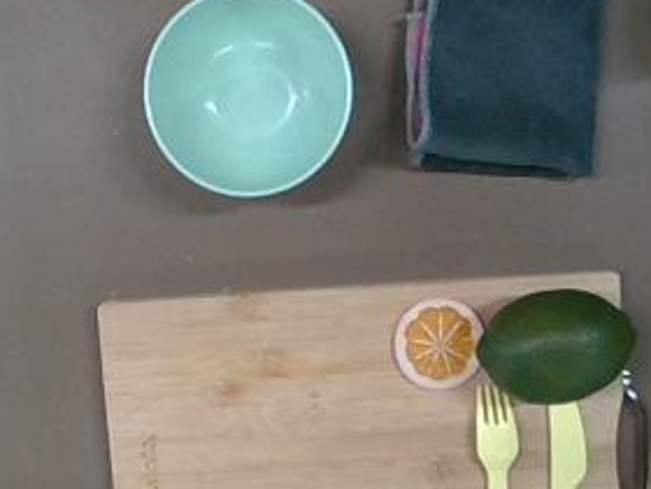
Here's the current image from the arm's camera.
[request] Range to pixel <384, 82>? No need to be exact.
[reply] ~57 cm.
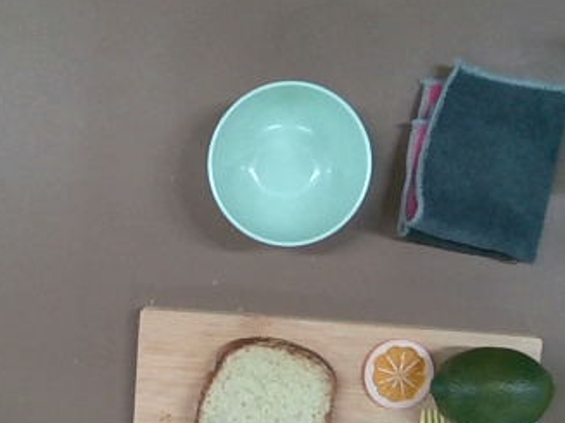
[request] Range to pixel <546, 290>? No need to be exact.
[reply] ~58 cm.
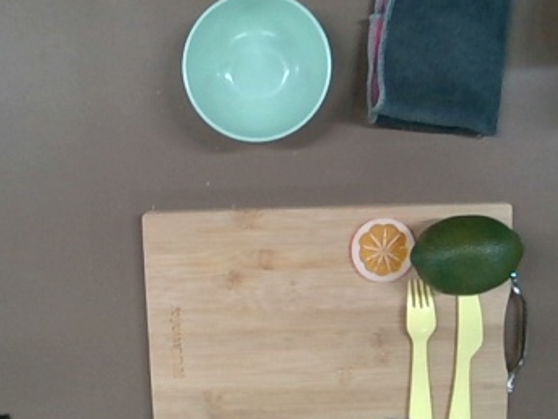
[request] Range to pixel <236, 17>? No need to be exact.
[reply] ~52 cm.
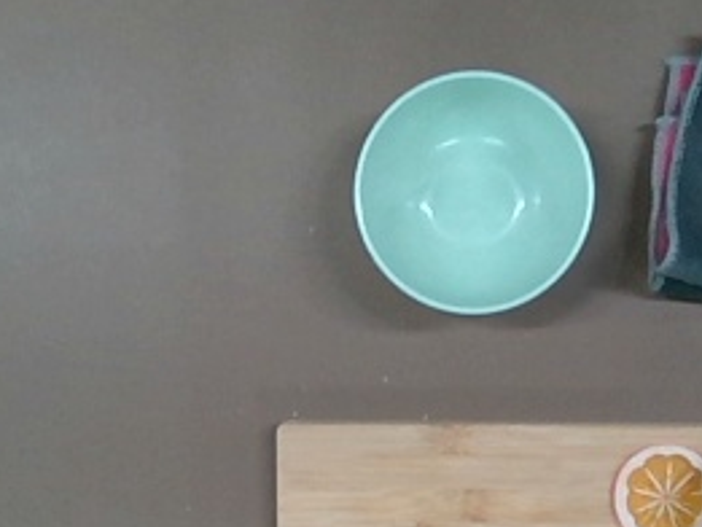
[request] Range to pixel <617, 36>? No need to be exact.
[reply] ~58 cm.
